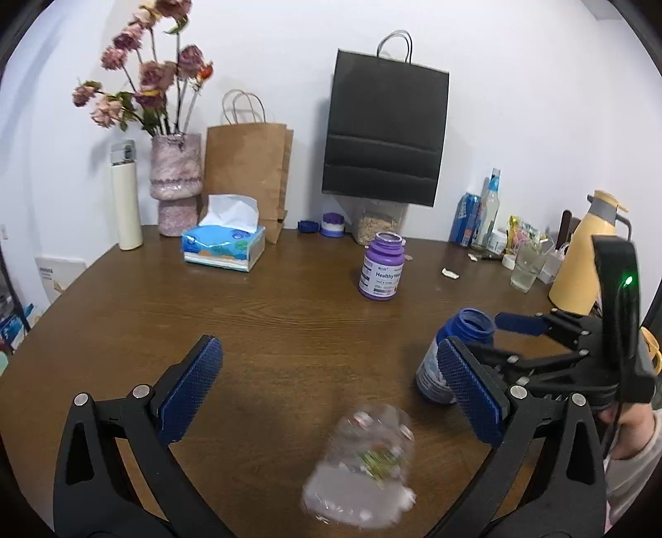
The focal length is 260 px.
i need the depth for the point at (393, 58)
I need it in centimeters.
Roughly 48.3 centimeters.
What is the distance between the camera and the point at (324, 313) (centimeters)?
Maybe 36.3 centimeters.
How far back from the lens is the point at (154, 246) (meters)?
Roughly 0.469 meters.
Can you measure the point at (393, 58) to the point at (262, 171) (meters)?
Roughly 0.454 meters.
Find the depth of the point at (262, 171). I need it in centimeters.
Its depth is about 52.0 centimeters.
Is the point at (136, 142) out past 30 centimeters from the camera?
Yes.
